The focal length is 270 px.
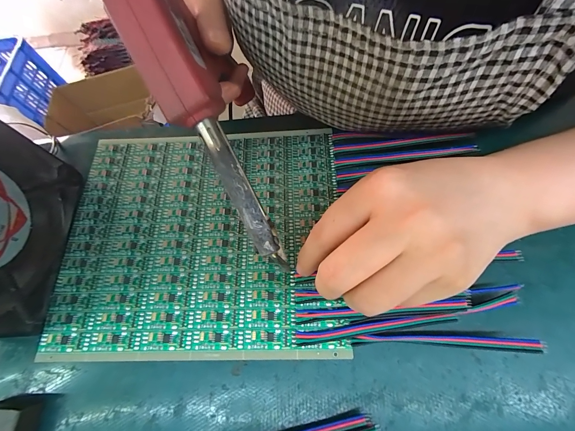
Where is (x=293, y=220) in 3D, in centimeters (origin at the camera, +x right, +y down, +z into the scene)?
(0.4, 0.3, 19.2)

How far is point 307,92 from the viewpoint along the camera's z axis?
0.181 m

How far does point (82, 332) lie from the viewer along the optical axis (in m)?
0.171

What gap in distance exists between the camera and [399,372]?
6.05 inches

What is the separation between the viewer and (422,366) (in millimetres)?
154

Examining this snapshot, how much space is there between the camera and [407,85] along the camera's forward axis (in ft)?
0.448

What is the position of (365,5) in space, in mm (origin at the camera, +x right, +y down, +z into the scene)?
(42, -112, 143)

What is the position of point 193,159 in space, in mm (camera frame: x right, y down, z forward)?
(-76, -46, 217)

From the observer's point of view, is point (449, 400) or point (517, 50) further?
point (449, 400)

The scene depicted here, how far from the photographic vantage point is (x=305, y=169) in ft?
0.677

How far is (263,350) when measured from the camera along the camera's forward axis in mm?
162

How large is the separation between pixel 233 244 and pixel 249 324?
54 mm

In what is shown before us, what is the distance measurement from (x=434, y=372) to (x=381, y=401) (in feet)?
0.113

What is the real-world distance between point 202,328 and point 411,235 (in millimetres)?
135

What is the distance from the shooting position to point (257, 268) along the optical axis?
7.14 inches

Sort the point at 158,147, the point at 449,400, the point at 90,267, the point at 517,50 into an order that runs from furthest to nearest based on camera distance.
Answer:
the point at 158,147
the point at 90,267
the point at 449,400
the point at 517,50

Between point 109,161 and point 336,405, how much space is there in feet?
0.782

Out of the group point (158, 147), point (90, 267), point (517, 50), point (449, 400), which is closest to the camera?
point (517, 50)

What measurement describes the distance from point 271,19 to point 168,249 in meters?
0.160

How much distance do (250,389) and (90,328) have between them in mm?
110

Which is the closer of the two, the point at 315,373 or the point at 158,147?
the point at 315,373

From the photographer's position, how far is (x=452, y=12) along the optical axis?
4.79 inches

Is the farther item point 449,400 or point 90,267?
point 90,267
